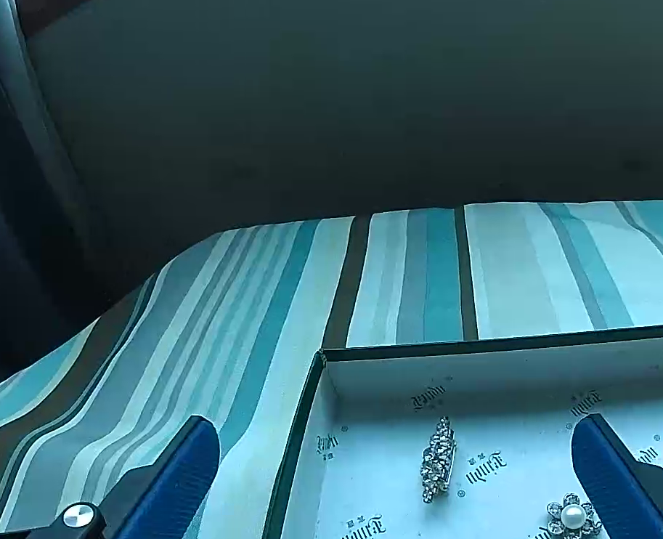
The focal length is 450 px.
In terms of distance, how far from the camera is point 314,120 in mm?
588

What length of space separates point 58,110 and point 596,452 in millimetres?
827

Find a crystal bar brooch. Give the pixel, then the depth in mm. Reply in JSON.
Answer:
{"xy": [438, 460], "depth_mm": 173}

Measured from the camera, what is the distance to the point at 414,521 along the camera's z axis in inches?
6.36

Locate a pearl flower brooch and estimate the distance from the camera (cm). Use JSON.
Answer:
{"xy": [573, 516], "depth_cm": 13.6}

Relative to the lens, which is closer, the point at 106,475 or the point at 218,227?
the point at 106,475

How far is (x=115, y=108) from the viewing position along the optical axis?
617 mm

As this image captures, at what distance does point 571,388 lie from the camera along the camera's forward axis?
0.607ft

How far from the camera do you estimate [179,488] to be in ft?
0.281

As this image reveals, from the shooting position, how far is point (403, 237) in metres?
0.363

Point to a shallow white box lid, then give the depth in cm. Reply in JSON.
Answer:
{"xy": [542, 364], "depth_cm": 18.4}

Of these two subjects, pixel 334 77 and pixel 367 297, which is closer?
pixel 367 297

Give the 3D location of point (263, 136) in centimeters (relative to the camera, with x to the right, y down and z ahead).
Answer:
(-9.9, -18.8, 61.4)

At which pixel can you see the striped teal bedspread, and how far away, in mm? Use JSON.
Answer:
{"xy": [252, 302], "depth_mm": 344}

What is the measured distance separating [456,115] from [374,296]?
1.140 feet

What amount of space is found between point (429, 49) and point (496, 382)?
453 millimetres

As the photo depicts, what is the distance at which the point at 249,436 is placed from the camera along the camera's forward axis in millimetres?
232

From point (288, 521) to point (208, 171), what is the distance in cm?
59.1

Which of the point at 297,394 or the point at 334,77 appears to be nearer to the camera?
the point at 297,394

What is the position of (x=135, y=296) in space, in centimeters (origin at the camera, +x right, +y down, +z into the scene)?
(-20.0, 2.4, 42.2)

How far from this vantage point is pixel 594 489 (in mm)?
78
